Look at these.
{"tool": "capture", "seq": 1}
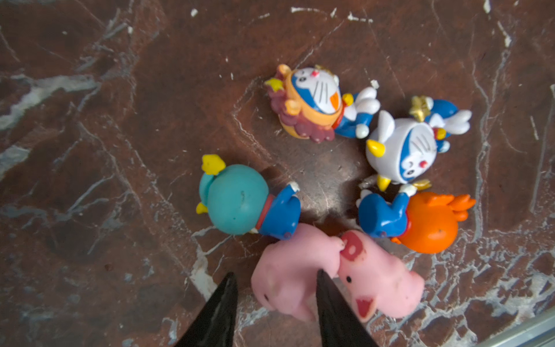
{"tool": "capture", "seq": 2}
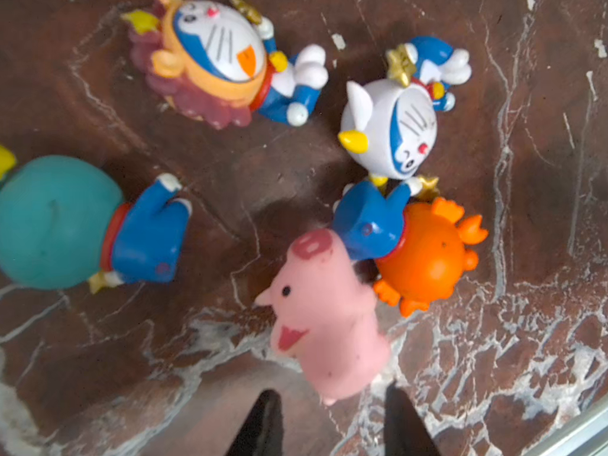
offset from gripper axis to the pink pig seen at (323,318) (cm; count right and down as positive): (-0.1, -1.0)
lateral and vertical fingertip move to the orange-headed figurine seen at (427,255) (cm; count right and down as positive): (+3.0, -1.6)
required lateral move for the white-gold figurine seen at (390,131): right
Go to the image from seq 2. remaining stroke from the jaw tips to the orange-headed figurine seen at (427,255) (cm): 3.7
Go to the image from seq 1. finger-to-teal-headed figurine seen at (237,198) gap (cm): 4.5
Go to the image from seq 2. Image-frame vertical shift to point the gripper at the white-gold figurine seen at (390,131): up
